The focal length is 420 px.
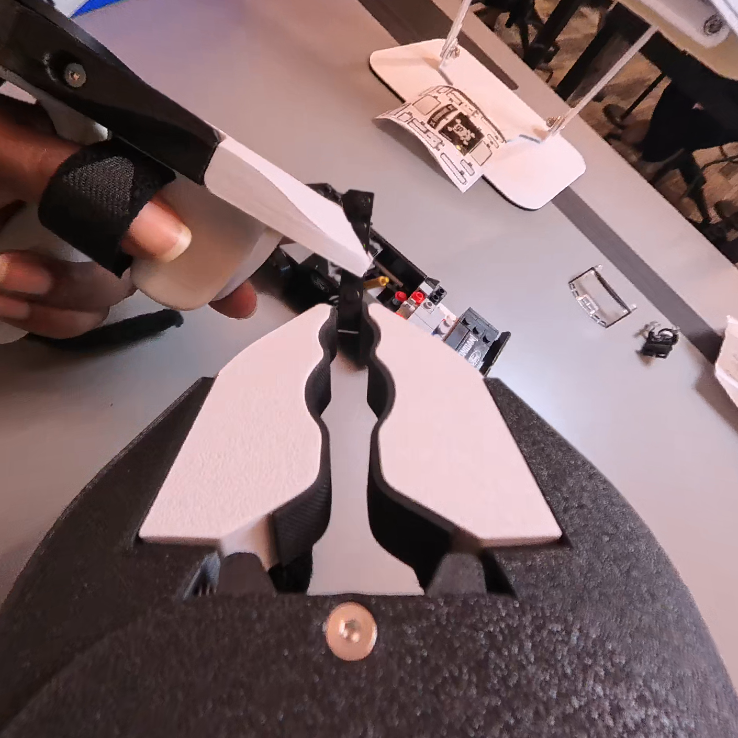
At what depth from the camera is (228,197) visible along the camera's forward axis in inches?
4.48

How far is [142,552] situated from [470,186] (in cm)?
37.5

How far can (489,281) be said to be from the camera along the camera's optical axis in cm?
32.2

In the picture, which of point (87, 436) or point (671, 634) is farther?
point (87, 436)

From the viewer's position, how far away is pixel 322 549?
200mm

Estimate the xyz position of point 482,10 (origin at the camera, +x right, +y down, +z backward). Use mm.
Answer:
(630, -2000, -2220)

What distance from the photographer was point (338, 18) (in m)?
0.407

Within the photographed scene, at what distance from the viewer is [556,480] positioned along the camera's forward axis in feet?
0.247

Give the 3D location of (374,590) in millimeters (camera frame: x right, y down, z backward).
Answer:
(2, 100, -201)

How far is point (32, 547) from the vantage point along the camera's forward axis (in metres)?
0.159

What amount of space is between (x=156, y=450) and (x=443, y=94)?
42.8 cm

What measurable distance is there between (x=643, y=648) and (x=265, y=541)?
0.170 ft

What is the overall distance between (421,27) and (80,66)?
511 mm

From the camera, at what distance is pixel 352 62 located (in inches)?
15.02

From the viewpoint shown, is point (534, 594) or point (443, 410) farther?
point (443, 410)

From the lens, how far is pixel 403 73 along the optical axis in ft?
1.316

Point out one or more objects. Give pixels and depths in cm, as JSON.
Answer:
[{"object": "sticker sheet", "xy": [447, 127], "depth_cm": 36.7}]
